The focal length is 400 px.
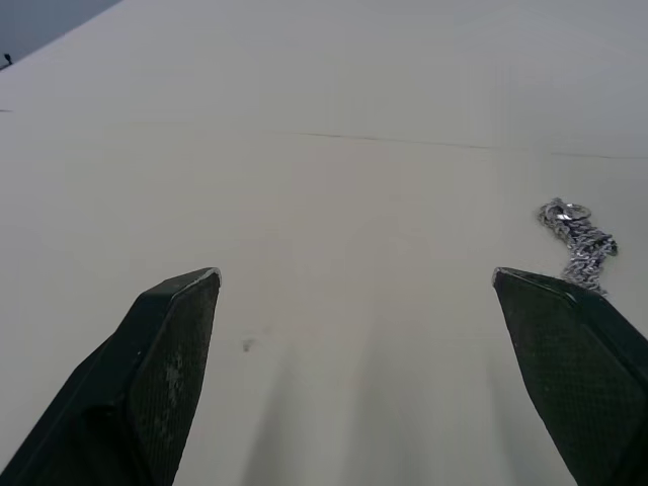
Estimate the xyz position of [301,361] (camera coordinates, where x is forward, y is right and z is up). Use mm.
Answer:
(156, -8, -46)

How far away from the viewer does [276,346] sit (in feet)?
0.528

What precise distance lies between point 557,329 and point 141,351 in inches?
2.90

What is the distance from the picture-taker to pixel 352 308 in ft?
0.563

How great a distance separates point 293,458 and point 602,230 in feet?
0.625

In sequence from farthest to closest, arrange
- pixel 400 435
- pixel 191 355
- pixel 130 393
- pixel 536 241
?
pixel 536 241
pixel 400 435
pixel 191 355
pixel 130 393

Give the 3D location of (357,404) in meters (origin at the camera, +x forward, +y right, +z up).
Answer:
(0.144, 0.013, -0.058)

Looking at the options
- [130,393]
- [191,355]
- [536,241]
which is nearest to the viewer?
[130,393]

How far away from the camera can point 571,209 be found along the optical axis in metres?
0.206

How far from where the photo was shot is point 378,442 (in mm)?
134

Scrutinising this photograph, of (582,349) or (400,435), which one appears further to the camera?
(400,435)

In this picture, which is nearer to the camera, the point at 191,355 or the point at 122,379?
the point at 122,379

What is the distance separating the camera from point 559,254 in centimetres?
19.7

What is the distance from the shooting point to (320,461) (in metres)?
0.131

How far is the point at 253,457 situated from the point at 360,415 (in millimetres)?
39

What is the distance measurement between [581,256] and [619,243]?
0.030 metres

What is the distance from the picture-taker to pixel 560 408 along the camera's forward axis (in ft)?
0.243

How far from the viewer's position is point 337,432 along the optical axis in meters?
0.137

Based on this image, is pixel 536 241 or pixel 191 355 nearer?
pixel 191 355

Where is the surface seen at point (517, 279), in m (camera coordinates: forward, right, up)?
(0.090, 0.045, -0.008)

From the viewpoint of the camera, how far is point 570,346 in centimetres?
7.1

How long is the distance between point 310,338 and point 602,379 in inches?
4.45

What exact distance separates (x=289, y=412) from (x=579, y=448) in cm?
9.7
